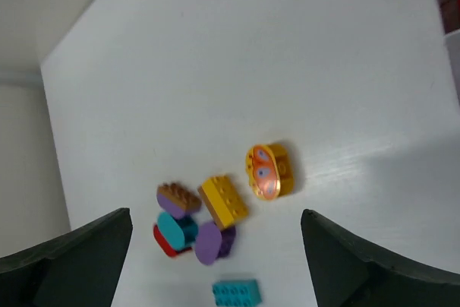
<question>Under 150 millimetres from my fingertips to the teal brick at x=231, y=293? Yes or no?</question>
<answer>No</answer>
